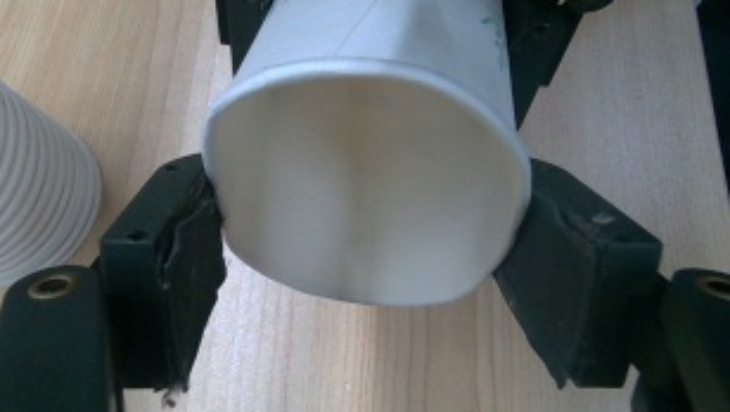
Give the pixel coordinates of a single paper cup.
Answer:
(361, 164)

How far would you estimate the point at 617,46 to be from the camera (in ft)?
0.704

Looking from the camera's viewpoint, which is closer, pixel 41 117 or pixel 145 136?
pixel 41 117

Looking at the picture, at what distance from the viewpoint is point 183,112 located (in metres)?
0.219

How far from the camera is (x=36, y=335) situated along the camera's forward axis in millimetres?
55

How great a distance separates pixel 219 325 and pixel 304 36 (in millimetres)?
142

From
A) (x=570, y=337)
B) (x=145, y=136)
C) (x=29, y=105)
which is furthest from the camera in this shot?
(x=145, y=136)

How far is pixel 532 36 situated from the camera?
106mm

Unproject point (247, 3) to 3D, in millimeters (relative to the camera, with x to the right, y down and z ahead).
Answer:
(-24, -41, 103)

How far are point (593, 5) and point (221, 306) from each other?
15.6 cm

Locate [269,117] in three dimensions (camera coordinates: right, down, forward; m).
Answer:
(-0.016, -0.014, 0.082)

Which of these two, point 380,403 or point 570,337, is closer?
point 570,337

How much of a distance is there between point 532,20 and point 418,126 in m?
0.040

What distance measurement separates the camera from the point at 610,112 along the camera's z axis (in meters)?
0.206

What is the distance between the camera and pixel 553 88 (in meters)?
0.211

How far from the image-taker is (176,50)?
0.749ft

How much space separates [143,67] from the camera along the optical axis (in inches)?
8.93
